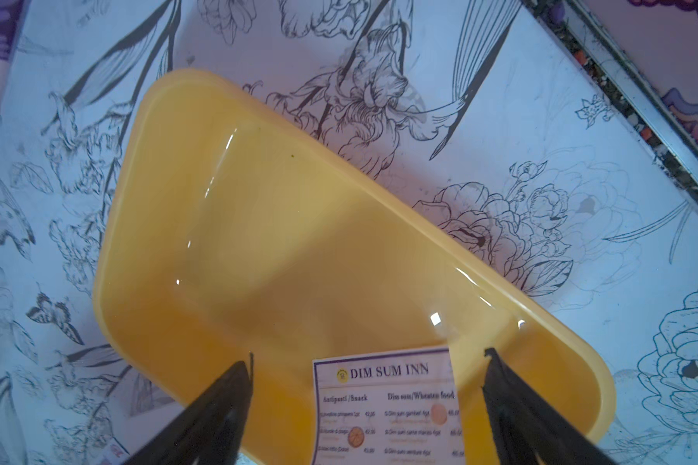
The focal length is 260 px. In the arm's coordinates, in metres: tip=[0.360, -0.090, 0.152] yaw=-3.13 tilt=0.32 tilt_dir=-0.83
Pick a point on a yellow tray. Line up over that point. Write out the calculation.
Yellow tray: at (262, 252)
Spot straight below the gripper: (401, 252)
Offset right in the image: about -0.136 m
Offset up in the image: about -0.009 m
Image right, in the arm's axes = (cos(yaw), sin(yaw)) = (cos(-3.13), sin(-3.13)) = (-1.000, -0.012)
Image up, in the arm's axes = (-sin(yaw), cos(yaw)) = (0.012, -1.000)
Move = offset right * image right + offset up * image up = -0.136 * (-1.000, -0.012) + (-0.009) * (0.012, -1.000) = (0.136, 0.011) m
New position = tip + move = (0.360, -0.090) + (0.136, 0.011) = (0.496, -0.079) m
Distance to move = sqrt(0.136^2 + 0.011^2) = 0.136 m
Lined up already (within 0.02 m)? 0.136 >= 0.02, so no
